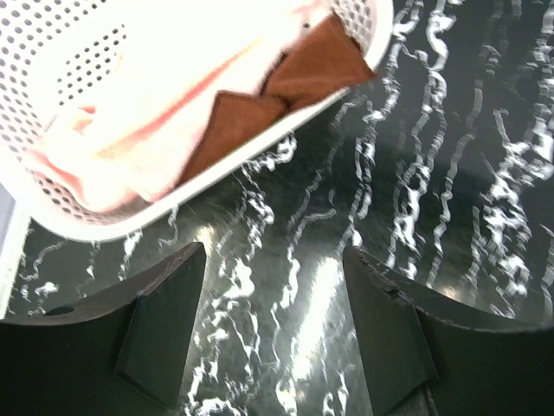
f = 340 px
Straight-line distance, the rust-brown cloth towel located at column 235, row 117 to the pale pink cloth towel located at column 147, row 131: 8.3 centimetres.
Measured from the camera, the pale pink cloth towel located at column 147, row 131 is 30.1 centimetres away.
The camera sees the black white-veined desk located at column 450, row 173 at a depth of 37.0 centimetres.
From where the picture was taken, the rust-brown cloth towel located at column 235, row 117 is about 28.4 centimetres away.
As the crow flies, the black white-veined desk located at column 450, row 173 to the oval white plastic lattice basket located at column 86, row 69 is 40.7 centimetres.
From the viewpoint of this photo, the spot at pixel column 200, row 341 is 36.3 centimetres away.
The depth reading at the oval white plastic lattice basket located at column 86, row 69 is 35.3 centimetres.
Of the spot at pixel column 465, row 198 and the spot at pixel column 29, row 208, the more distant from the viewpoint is the spot at pixel column 465, row 198.
